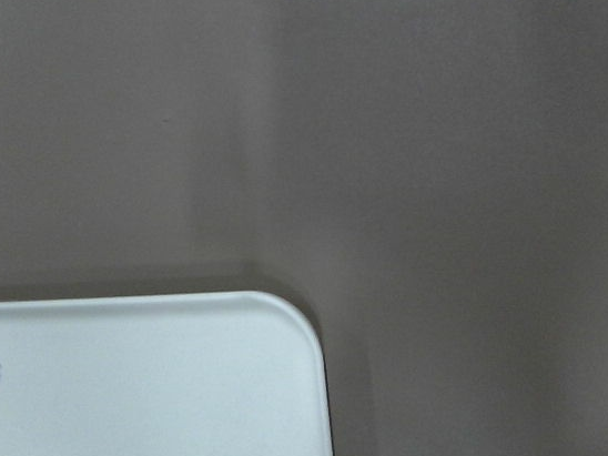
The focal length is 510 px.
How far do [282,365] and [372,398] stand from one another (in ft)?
0.150

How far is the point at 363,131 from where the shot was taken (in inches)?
9.23

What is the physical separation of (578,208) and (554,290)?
0.120 feet

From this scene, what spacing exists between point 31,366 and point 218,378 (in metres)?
0.108

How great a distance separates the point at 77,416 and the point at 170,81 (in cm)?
18.5

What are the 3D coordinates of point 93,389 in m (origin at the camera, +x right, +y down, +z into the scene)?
(-0.112, 0.086, 0.277)

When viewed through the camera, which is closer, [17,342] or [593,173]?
[593,173]

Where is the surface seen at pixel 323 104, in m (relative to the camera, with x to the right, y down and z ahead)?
(0.009, -0.058, 0.238)

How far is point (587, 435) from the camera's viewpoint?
22.3 cm

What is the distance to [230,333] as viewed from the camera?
0.257 meters

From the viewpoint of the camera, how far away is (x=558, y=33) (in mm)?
210

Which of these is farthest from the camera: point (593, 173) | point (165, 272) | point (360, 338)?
point (165, 272)

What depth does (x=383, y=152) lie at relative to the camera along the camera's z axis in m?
0.233

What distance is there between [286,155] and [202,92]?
0.175 ft

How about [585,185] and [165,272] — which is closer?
[585,185]

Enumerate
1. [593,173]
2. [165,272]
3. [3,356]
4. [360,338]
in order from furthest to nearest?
[3,356] → [165,272] → [360,338] → [593,173]

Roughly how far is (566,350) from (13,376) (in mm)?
282

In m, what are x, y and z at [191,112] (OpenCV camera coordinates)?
(-0.056, -0.057, 0.254)

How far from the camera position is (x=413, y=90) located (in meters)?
0.227

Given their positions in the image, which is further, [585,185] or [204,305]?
[204,305]

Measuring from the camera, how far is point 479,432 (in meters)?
0.235

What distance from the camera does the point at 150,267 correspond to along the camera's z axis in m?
0.269

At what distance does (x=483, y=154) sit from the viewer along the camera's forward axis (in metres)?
0.222
